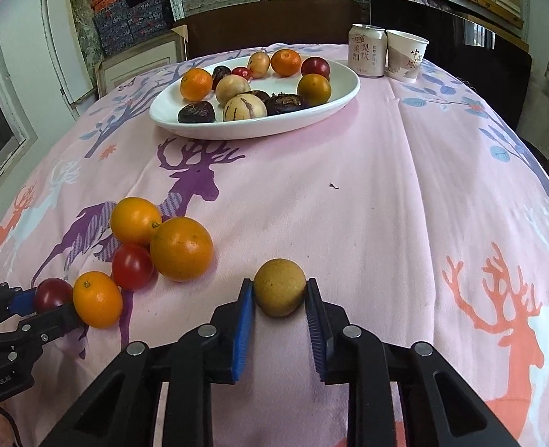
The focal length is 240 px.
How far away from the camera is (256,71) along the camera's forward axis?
0.989 ft

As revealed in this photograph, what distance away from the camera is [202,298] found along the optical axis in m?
0.132

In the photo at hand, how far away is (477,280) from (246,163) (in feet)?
0.649

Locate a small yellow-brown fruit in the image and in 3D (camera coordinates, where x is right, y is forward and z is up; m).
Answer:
(279,287), at (0.002, 0.112, -0.030)

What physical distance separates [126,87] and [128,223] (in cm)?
57.5

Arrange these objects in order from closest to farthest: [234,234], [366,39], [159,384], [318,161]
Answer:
1. [159,384]
2. [234,234]
3. [318,161]
4. [366,39]

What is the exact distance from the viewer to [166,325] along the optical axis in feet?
0.402

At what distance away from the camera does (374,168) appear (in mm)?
181

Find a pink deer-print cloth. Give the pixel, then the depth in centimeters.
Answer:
(356,193), 16.7 centimeters

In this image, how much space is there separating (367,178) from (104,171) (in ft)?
0.923

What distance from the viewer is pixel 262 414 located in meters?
0.089

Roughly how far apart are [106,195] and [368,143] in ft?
0.868

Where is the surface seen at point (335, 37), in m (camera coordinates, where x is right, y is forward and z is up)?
(0.268, 0.823, 0.841)

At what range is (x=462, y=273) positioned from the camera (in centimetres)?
11.7

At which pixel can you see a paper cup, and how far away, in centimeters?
(405, 55), 26.4 centimeters

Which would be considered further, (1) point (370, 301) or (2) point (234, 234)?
(2) point (234, 234)

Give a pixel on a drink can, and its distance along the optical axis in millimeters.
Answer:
[365, 50], 283 millimeters

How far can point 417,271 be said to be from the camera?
12.4 cm

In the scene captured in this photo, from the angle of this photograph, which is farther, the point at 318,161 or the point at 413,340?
the point at 318,161

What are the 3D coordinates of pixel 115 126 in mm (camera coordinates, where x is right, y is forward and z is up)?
(-263, 309, 159)

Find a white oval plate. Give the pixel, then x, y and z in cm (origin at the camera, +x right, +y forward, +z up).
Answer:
(341, 101), at (5.9, 18.9, 10.9)

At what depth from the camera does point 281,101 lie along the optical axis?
0.202 meters
